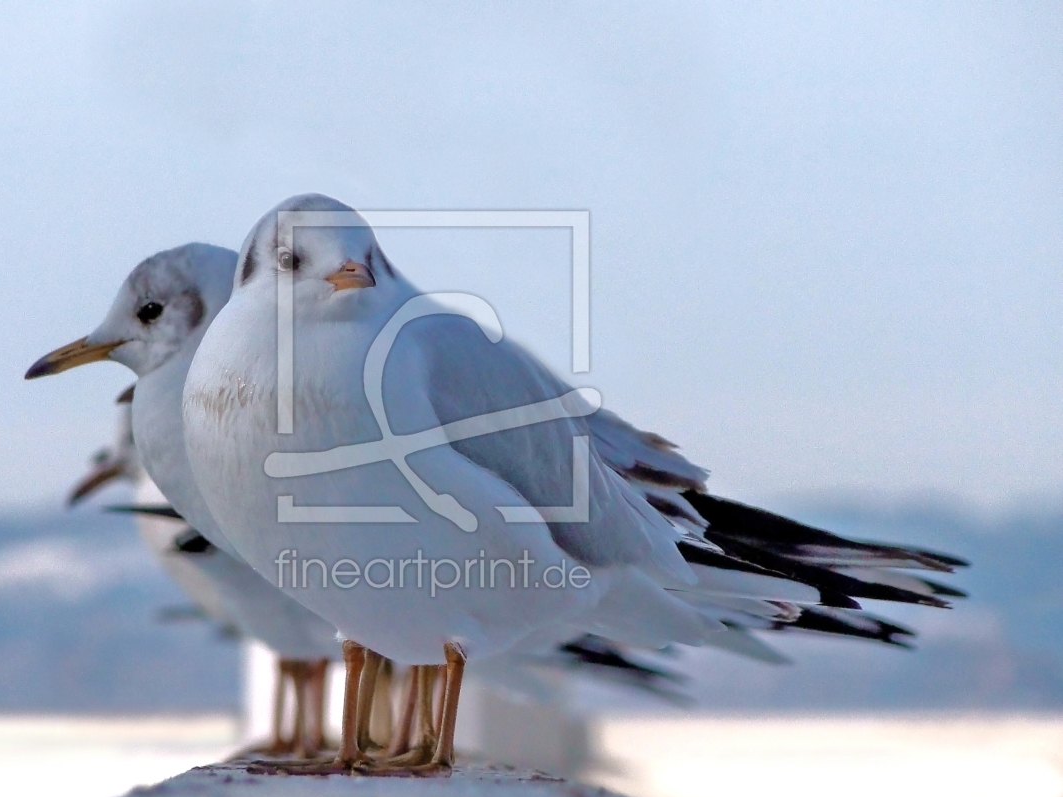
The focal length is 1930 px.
From the foreground seagull at pixel (467, 485) to the background seagull at pixel (158, 440) it is 6 inches.
The range from the camera to the background seagull at pixel (158, 440) is 30 inches.
